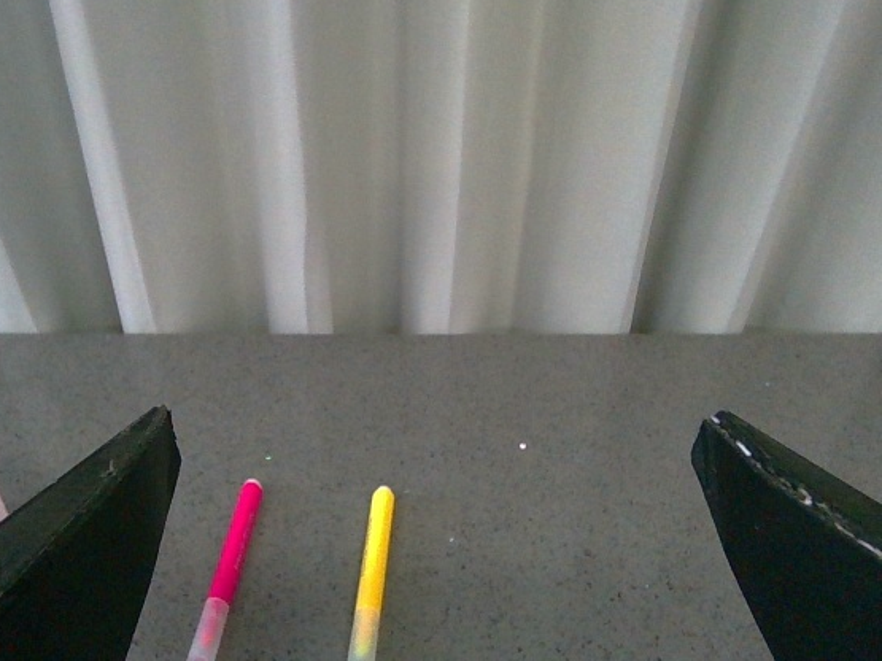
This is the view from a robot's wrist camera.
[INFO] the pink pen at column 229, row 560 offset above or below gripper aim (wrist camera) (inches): 11.0 down
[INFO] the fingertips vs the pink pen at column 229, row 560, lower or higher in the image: higher
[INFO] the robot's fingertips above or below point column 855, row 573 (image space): above
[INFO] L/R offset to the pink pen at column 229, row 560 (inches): 3.9 left
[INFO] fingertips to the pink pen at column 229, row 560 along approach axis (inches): 7.2
